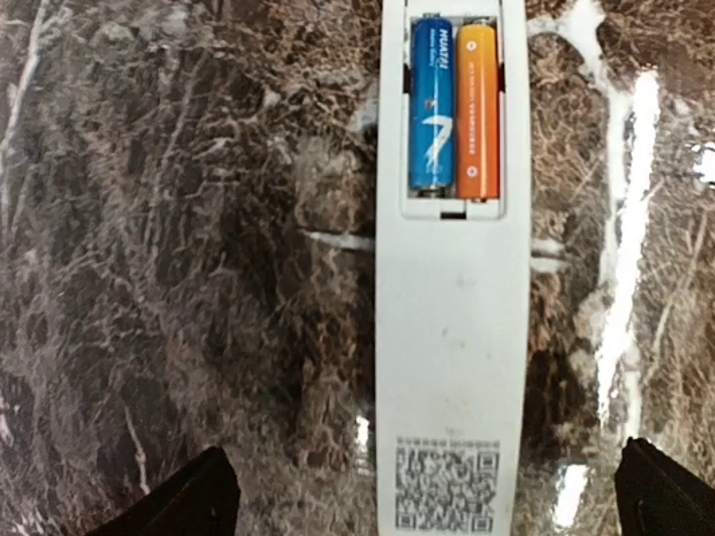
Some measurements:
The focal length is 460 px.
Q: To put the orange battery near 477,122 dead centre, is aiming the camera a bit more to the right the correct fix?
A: Yes.
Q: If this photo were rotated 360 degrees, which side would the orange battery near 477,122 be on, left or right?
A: Right.
